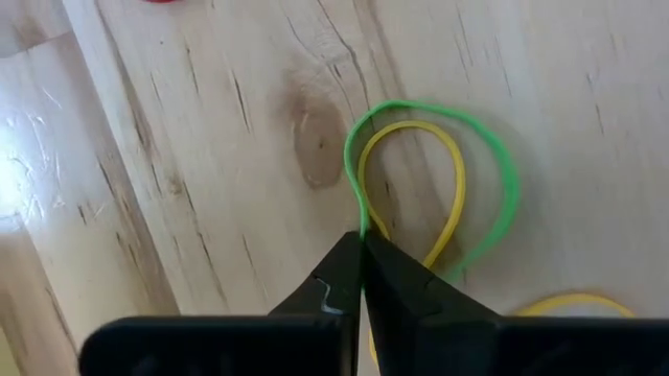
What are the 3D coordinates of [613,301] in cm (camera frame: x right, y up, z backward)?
(8.1, -3.2, -9.8)

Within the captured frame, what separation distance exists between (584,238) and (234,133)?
4.23 inches

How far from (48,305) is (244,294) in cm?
7.2

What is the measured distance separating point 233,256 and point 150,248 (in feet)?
0.10

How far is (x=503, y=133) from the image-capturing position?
0.318 ft

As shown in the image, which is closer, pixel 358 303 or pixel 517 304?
pixel 358 303

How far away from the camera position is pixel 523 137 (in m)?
0.10

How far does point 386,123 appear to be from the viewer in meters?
0.10

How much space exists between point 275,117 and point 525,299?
0.09 meters

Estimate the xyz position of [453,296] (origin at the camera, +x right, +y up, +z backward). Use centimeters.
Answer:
(2.3, -2.0, -6.6)

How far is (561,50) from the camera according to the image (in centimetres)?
9.3

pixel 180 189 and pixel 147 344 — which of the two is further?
pixel 180 189

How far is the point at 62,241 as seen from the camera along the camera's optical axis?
114 mm

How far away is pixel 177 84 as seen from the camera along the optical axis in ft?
0.34

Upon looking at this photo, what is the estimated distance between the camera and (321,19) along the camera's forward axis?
98 millimetres

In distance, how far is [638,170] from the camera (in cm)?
9.5

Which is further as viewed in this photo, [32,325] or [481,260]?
[32,325]
